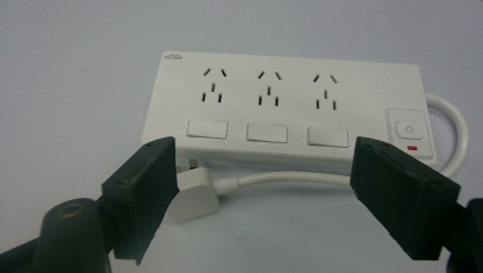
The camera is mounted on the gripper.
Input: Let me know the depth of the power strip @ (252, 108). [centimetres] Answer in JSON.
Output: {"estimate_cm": 18.9}
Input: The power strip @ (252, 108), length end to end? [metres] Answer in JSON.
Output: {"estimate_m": 0.209}
